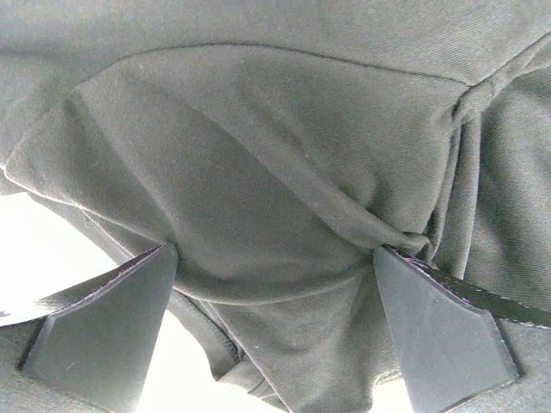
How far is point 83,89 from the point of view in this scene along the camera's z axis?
123mm

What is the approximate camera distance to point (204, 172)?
124 mm

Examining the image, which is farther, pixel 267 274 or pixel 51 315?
pixel 267 274

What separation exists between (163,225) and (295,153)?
61mm

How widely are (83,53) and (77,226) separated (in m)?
0.114

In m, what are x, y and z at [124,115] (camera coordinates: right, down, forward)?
(-0.056, -0.035, 0.122)

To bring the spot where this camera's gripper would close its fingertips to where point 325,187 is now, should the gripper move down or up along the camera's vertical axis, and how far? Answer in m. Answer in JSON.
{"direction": "up", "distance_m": 0.026}

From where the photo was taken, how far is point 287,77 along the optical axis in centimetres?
10.9

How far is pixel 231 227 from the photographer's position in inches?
5.16

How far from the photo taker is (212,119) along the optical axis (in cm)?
11.9

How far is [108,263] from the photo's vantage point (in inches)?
8.15

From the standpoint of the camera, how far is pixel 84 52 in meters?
0.116

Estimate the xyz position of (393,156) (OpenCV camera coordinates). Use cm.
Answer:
(3.9, -1.9, 11.3)

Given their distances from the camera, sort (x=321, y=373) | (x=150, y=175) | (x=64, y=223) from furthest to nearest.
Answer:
1. (x=64, y=223)
2. (x=321, y=373)
3. (x=150, y=175)

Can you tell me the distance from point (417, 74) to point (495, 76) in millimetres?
21

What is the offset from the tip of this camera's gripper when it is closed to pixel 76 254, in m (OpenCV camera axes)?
(-0.124, 0.009, 0.060)

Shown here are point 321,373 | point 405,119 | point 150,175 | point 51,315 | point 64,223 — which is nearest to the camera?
point 51,315

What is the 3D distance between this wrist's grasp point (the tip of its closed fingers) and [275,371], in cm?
5.9

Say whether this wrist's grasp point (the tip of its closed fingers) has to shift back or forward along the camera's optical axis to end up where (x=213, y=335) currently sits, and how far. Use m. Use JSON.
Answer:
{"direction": "forward", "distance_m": 0.058}

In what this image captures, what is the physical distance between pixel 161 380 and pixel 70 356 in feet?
0.695

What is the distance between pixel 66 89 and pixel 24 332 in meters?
0.097

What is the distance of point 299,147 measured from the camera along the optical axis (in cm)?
11.8

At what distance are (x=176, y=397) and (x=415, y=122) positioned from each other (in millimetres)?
265

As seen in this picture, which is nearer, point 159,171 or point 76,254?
point 159,171

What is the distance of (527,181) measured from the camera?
118mm

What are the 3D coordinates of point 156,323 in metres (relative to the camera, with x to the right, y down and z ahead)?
(-0.045, 0.042, 0.126)
